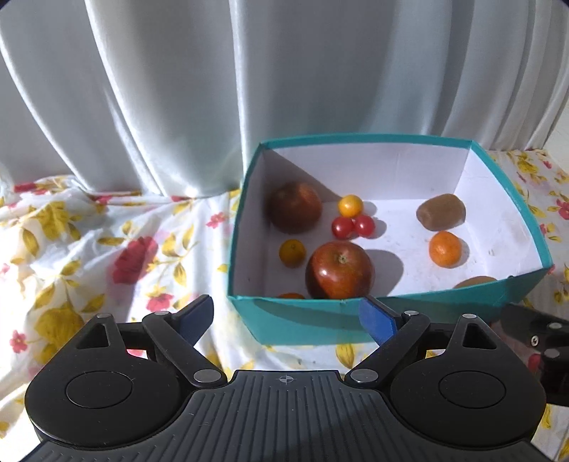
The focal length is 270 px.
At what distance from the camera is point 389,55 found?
0.285 meters

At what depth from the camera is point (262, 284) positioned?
0.297 m

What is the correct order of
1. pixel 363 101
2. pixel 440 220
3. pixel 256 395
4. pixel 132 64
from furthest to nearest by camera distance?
pixel 363 101 > pixel 440 220 > pixel 132 64 > pixel 256 395

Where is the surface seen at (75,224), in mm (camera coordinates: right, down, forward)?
(-328, -16, 325)

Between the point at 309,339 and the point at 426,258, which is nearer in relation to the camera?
the point at 309,339

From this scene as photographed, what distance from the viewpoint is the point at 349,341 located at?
238 millimetres

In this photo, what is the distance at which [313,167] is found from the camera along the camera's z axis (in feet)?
1.092

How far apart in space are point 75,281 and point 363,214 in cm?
38.6

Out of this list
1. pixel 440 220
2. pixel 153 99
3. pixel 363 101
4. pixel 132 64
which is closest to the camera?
pixel 132 64

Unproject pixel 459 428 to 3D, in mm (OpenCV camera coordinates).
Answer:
(38, 42, 36)

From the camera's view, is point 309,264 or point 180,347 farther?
point 309,264

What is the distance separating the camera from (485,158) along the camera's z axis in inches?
9.90

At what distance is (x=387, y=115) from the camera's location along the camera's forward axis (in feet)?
1.197

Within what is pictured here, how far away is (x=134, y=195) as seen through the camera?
404 millimetres

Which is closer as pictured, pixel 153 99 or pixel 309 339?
pixel 309 339

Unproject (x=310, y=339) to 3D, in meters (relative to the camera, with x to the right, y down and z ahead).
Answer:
(0.024, 0.098, 0.233)

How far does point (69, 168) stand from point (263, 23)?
39.4cm

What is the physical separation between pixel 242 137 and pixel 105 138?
0.220 metres

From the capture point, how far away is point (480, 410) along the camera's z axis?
0.039 metres

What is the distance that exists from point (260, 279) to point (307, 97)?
0.242 metres

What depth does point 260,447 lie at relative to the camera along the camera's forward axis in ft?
0.128

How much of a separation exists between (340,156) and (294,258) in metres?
0.139

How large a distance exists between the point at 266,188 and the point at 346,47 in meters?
0.218
